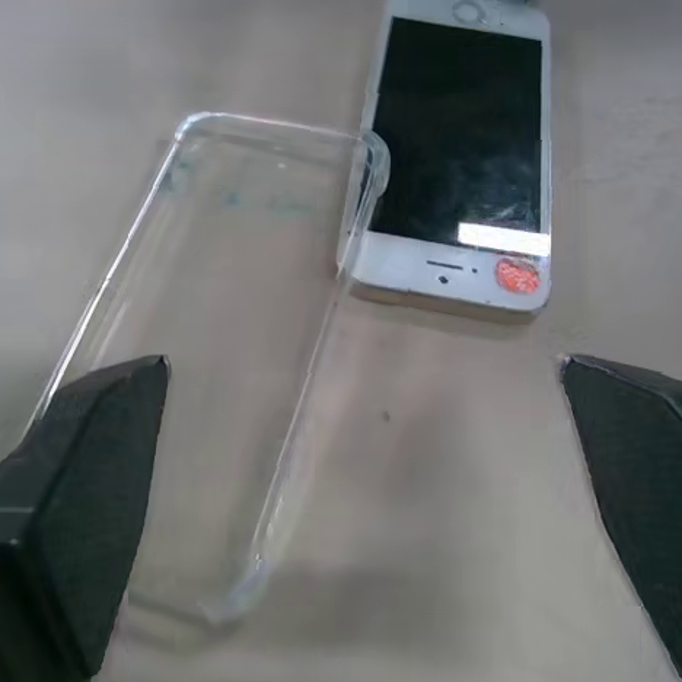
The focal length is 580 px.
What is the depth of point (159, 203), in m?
0.158
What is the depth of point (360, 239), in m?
0.149
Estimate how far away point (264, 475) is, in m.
0.126
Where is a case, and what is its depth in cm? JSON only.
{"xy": [222, 283], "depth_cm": 14.7}
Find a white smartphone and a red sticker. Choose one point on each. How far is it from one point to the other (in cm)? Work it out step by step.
White smartphone: at (458, 108), depth ≈ 17.0 cm
Red sticker: at (516, 277), depth ≈ 14.6 cm
Gap in the image plane ≈ 5.4 cm
Depth gap = 17.0 − 14.6 = 2.4 cm
Straight-line distance = √(gap in the image plane² + depth gap²) = √(5.4² + 2.4²) = 5.9 cm
